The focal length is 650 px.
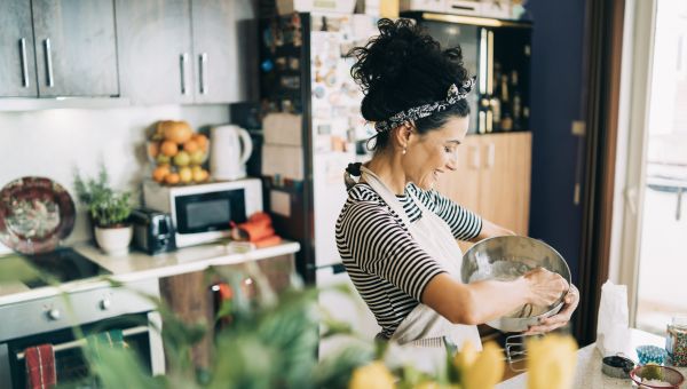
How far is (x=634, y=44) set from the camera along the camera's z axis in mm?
3381

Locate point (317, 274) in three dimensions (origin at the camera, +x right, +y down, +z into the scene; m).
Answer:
(-0.12, 0.37, 3.05)

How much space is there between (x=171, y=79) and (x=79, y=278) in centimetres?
95

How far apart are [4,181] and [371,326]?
1.80 m

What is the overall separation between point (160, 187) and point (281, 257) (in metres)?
0.66

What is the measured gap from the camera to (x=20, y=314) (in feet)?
7.73

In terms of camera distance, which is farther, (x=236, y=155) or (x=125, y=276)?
(x=236, y=155)

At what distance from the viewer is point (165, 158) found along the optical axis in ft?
10.2

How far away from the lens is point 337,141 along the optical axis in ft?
9.93

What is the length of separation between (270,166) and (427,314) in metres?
1.82

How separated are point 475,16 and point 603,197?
3.86 ft

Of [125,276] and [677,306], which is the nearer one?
[125,276]

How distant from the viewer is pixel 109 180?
3.12 meters

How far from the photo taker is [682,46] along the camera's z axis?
10.7 feet

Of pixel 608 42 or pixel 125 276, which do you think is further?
pixel 608 42

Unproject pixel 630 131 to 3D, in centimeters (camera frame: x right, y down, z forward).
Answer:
(152, -34, 345)

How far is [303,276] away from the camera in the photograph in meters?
3.08

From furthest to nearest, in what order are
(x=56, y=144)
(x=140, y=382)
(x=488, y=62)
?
(x=488, y=62) > (x=56, y=144) > (x=140, y=382)

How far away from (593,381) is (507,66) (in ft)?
8.12

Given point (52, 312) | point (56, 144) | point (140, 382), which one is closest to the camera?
point (140, 382)

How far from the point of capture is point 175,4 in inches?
113

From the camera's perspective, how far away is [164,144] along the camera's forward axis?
307 centimetres

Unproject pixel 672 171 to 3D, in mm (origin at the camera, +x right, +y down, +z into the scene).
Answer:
(1695, -121, 3352)
